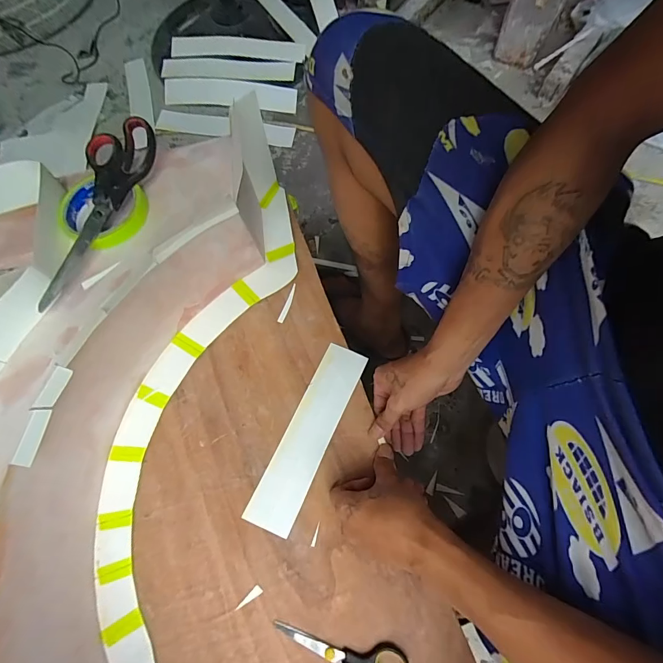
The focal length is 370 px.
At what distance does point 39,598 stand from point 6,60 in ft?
4.90

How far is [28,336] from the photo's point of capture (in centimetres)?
37.7

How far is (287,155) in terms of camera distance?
0.95 meters

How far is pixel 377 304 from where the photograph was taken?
23.45 inches

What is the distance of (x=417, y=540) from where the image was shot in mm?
319

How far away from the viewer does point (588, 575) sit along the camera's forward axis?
0.28 meters

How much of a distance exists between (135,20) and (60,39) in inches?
10.17

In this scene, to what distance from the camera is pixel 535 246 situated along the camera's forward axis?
303mm

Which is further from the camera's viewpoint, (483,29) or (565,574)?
(483,29)

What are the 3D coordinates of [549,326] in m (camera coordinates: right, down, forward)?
(0.198, -0.005, 0.340)

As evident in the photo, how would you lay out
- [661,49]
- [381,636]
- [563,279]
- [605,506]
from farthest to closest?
1. [381,636]
2. [563,279]
3. [605,506]
4. [661,49]

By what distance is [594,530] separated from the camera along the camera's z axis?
0.29 m

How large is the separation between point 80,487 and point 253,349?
25.0 cm

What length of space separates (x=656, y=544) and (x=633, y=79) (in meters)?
0.30

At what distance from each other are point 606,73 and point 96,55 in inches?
54.27

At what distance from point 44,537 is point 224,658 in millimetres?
221

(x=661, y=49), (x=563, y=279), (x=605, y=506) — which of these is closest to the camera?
(x=661, y=49)

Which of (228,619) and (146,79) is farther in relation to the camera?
(146,79)

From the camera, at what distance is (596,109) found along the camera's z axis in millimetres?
243

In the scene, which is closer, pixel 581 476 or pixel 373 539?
pixel 581 476

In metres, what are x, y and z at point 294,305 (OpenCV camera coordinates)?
(-0.052, -0.036, 0.527)

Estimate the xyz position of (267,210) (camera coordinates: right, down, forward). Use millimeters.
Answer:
(-100, -187, 582)

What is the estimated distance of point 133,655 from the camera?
0.39m
